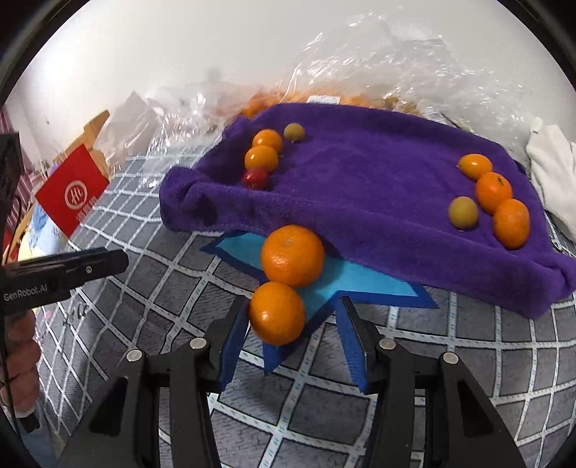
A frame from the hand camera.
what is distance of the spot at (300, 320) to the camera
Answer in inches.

Approximately 4.3 in

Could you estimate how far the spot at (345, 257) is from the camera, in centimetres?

Approximately 14.3 cm

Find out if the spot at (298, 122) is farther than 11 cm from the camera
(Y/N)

Y

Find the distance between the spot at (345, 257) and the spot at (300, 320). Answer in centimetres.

Approximately 5.5 cm

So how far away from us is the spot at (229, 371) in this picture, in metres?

Approximately 0.071 m

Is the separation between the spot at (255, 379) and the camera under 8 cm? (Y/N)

N

